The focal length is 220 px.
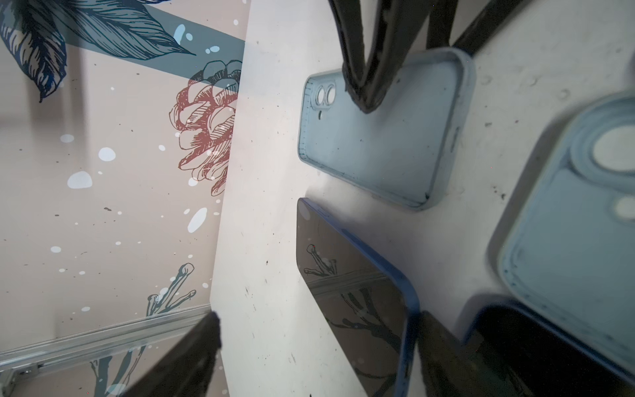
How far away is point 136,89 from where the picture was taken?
1.246ft

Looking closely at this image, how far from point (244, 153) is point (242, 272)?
19.6cm

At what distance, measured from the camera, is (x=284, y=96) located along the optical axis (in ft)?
0.906

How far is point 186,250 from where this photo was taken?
1.754ft

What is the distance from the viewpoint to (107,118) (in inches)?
14.80

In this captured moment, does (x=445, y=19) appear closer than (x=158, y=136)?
Yes

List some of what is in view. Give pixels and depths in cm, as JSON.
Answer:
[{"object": "phone", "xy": [351, 286], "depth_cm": 15.4}]

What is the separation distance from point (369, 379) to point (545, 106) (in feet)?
0.541

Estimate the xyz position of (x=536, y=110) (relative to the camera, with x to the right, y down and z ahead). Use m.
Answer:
(0.092, -0.032, 0.093)

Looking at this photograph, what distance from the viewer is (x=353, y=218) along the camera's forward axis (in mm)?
175

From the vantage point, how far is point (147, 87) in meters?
0.385

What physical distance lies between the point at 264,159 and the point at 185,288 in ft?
1.483

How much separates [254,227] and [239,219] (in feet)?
0.254

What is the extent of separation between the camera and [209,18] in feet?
1.272

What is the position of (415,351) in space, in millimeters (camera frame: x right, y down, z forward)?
(59, 87, 132)

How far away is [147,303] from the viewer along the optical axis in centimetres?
53.7

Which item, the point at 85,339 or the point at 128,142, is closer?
the point at 128,142

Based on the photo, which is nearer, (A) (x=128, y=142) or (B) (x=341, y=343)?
(B) (x=341, y=343)
